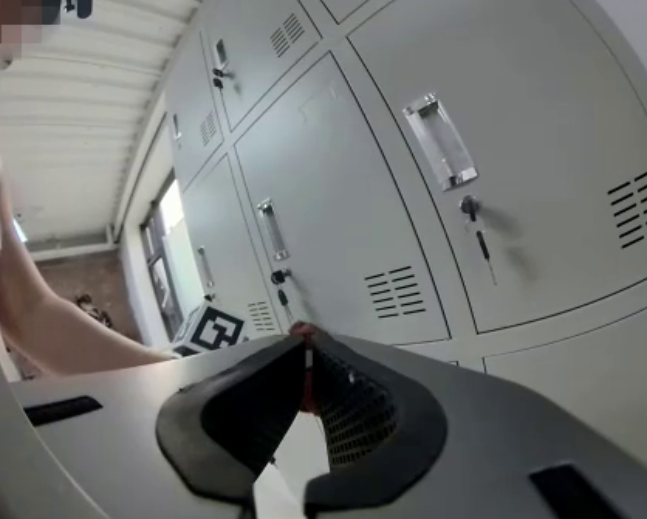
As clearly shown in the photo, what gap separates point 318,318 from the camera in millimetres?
369

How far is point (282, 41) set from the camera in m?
0.29

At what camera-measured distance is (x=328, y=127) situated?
28.8 centimetres

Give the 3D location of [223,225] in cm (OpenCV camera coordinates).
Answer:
(-21.6, -7.0, 47.5)

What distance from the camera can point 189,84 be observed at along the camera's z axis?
480 millimetres

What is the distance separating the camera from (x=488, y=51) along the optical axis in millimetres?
161

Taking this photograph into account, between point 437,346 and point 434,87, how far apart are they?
0.976 ft

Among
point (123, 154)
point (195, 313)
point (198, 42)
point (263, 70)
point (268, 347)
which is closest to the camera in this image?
point (268, 347)

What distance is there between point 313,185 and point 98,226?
4.75 m

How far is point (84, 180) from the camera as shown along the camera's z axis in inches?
82.41

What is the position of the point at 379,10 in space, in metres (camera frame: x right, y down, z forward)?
(0.084, -0.319, 0.201)

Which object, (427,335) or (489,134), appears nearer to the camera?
(489,134)

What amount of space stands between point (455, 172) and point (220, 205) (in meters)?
0.44

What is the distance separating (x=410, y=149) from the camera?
241 mm

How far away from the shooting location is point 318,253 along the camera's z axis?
0.34m

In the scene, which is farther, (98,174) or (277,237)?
(98,174)

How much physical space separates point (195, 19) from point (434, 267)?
6.767 feet

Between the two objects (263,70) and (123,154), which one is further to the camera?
(123,154)

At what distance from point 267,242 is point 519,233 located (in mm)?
358

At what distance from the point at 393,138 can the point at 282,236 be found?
22.6cm

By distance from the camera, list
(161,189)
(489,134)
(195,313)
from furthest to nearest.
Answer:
(161,189)
(195,313)
(489,134)

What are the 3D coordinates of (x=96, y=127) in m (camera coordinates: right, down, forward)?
(-2.260, -1.232, 1.475)

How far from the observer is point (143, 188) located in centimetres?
281.4
